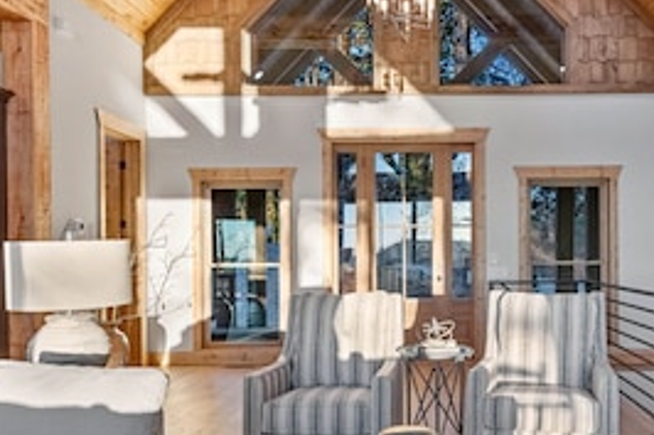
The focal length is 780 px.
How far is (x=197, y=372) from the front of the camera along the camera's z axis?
311 inches

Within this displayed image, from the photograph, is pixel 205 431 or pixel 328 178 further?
pixel 328 178

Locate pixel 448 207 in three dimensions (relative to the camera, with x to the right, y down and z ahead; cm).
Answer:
(128, -10, 802)

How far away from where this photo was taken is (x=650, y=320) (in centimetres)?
740

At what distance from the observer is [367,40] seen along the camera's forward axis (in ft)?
27.2

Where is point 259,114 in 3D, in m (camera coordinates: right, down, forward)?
(-0.64, -1.04, 8.35)

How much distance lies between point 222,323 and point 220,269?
57cm

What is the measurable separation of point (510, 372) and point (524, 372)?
8 cm

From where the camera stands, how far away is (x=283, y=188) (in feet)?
27.2

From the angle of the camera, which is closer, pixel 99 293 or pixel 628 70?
pixel 99 293

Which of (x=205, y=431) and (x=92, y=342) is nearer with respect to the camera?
(x=92, y=342)

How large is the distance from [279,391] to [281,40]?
5072mm

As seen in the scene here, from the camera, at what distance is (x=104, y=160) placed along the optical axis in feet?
23.4

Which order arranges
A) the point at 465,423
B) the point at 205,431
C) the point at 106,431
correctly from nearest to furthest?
1. the point at 106,431
2. the point at 465,423
3. the point at 205,431

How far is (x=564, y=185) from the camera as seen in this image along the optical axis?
788 centimetres

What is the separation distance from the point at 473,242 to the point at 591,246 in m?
1.24

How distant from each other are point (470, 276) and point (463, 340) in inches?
26.6

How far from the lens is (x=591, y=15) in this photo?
25.7 ft

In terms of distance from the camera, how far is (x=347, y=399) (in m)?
3.91

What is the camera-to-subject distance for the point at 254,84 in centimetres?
839

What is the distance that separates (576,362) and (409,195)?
13.5 ft

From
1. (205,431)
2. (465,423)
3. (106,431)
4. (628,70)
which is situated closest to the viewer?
(106,431)

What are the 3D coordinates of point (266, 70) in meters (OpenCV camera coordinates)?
(-0.57, -1.50, 8.42)
